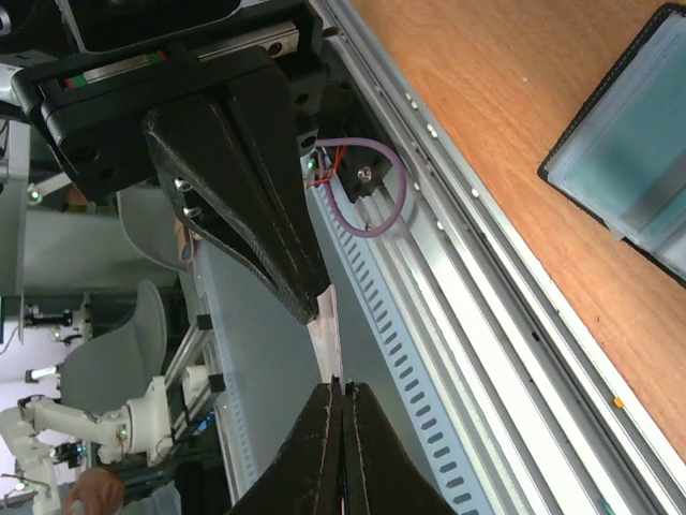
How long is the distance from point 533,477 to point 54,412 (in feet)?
3.339

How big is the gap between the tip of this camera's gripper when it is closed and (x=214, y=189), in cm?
7.2

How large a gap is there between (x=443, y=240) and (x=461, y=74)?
0.128 metres

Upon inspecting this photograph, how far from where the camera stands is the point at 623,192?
0.714 ft

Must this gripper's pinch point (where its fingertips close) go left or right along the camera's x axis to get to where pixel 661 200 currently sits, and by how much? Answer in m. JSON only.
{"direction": "right", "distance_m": 0.158}

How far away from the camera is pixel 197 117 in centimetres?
12.5

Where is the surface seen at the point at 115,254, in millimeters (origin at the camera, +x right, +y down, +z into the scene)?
(-1546, 2, 2881)

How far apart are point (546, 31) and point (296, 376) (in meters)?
0.420

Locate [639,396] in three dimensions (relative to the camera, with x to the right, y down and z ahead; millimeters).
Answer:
(159, 75, 221)

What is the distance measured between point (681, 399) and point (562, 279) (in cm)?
8.2

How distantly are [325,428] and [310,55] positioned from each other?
0.140 m

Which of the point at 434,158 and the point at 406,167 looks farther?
the point at 406,167

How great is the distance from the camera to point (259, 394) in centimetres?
59.6

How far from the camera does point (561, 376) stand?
0.846 ft

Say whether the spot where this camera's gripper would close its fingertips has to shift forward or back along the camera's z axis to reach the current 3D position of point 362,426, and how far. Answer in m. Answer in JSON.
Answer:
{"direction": "back", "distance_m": 0.024}

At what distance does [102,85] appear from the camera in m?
0.121

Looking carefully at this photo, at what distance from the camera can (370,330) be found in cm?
39.8

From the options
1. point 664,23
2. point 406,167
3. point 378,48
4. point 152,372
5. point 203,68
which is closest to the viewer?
point 203,68

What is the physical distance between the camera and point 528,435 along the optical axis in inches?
10.64

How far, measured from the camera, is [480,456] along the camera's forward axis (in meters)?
0.297

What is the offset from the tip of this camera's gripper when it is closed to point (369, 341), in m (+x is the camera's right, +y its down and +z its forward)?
(0.027, 0.049, 0.304)

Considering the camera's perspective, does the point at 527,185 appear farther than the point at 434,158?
No

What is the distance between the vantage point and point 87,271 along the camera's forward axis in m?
2.869

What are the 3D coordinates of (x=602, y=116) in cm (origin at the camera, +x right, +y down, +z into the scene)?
(14.3, -7.5, 22.6)

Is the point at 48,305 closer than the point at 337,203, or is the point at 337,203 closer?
the point at 337,203

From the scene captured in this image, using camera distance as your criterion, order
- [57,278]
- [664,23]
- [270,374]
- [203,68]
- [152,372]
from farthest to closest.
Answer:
[57,278] → [152,372] → [270,374] → [664,23] → [203,68]
